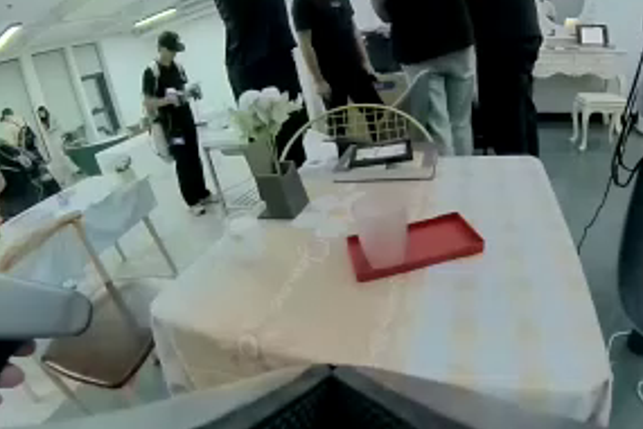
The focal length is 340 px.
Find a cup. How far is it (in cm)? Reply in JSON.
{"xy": [380, 217], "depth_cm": 45.0}
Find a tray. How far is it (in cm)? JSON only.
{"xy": [445, 238], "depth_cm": 52.0}
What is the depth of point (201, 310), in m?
0.460
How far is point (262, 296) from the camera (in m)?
0.471
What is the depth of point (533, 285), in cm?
39.3
